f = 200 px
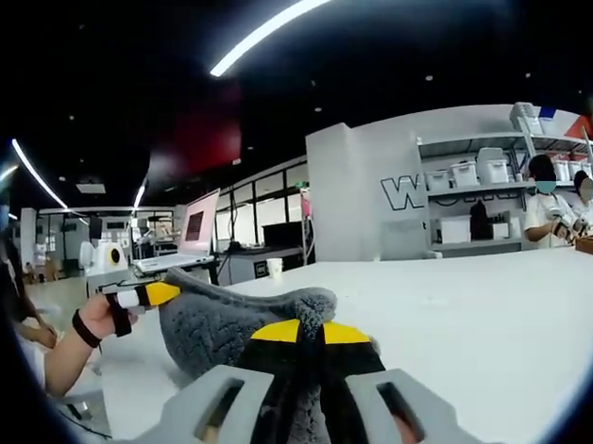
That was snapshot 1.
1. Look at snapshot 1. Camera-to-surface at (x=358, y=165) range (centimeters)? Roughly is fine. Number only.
275
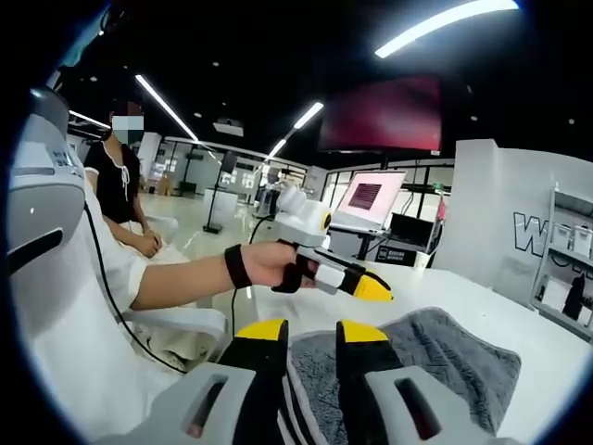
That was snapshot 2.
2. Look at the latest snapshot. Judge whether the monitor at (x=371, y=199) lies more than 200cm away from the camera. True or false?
False
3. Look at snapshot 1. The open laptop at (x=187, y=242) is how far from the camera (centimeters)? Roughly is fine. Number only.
77
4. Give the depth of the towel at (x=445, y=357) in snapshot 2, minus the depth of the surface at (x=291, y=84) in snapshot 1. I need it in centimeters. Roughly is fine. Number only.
-188
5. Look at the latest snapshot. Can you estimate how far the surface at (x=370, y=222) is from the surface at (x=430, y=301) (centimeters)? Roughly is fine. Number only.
35
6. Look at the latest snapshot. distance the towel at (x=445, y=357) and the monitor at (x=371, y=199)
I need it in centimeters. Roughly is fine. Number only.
64
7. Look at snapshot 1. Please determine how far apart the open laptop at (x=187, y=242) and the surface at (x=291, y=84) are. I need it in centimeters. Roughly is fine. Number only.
225
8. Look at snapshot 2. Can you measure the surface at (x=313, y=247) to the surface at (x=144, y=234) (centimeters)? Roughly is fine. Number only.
75
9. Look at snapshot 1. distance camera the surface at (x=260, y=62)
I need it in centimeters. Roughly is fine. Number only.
163
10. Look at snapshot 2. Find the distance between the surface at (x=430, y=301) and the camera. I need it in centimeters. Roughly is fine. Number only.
44
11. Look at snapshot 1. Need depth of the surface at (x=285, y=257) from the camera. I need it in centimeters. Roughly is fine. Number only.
274
